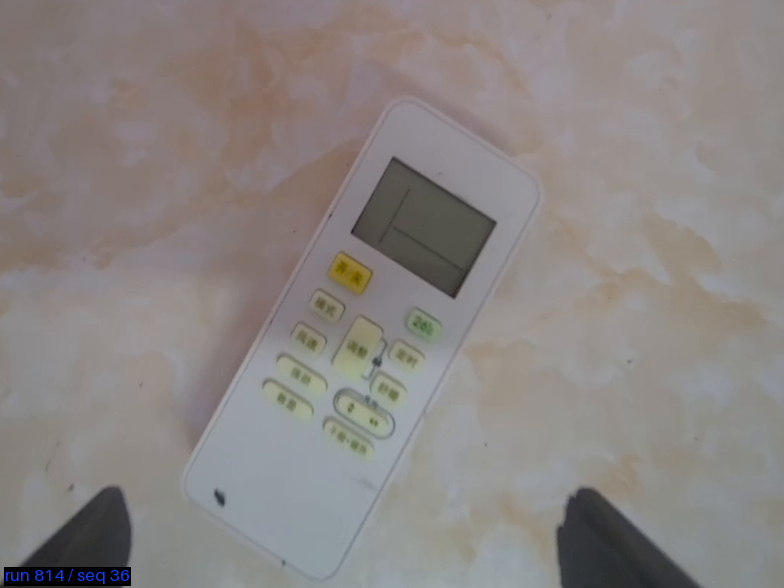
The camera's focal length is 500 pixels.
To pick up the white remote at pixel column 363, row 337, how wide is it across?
5.3 cm
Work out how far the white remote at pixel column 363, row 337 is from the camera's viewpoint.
14.5 cm
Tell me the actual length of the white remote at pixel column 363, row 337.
12.9 cm
